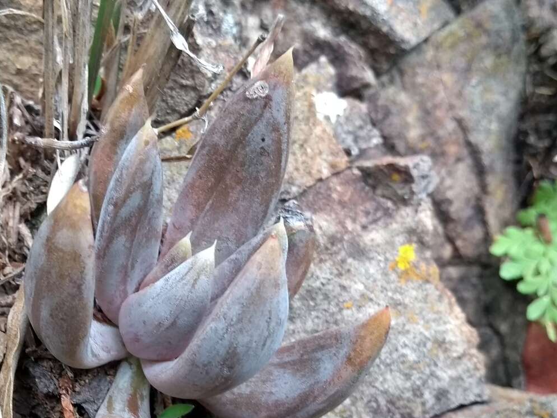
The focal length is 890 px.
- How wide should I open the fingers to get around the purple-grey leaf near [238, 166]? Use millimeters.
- ~25 mm.
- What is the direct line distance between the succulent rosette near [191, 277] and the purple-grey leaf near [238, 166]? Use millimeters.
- ~42 mm.
